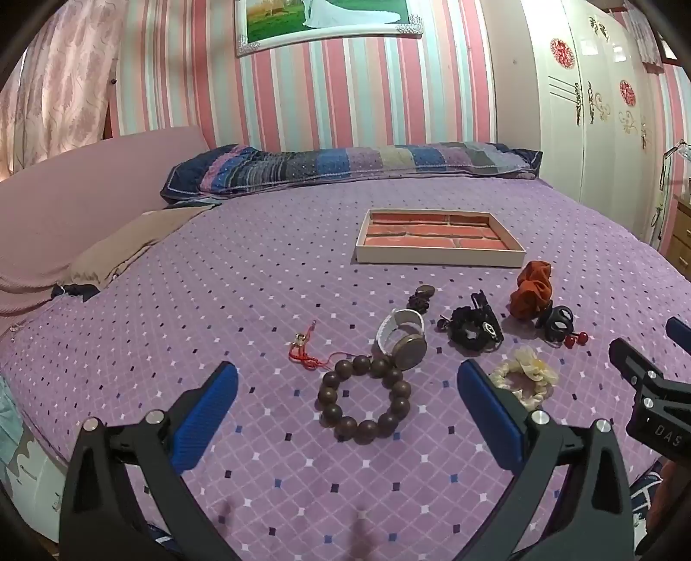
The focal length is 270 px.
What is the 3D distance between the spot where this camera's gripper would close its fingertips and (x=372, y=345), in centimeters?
19.2

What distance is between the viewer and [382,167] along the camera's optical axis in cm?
122.7

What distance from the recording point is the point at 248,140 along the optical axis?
1.734 meters

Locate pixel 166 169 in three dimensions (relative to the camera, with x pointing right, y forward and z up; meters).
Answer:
(-1.115, 1.265, 0.706)

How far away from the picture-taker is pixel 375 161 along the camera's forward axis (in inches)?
48.47

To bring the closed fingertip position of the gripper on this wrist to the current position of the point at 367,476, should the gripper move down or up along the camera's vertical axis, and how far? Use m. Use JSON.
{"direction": "down", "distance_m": 0.135}

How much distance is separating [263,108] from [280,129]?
0.756 feet

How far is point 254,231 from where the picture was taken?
74.9 centimetres

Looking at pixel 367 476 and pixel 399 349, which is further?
pixel 399 349

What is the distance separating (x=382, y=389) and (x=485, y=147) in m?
1.768

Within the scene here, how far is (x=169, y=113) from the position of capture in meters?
1.316

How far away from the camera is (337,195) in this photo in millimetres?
1011

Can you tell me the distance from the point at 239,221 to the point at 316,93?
1.344m

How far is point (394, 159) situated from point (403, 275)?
3.269 feet

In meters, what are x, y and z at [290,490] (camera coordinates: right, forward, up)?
(-0.049, 0.181, -0.185)

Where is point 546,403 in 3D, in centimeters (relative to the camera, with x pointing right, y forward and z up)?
(21.8, 20.5, -13.1)

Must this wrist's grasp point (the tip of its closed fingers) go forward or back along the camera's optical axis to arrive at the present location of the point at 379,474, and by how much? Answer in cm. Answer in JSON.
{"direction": "forward", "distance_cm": 5.8}

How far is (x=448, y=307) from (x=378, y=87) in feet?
6.014

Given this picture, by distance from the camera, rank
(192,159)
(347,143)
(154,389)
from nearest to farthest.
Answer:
(154,389) < (192,159) < (347,143)

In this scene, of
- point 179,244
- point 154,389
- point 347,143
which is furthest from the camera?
point 347,143

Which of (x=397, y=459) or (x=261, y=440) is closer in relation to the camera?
(x=397, y=459)

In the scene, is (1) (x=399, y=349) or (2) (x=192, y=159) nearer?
(1) (x=399, y=349)

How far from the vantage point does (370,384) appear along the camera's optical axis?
0.269m

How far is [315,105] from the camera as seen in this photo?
160.1 cm

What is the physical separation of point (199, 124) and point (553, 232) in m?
2.372

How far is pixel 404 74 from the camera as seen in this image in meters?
1.437

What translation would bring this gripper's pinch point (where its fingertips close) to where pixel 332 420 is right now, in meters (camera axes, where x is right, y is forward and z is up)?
(-0.013, 0.100, -0.097)
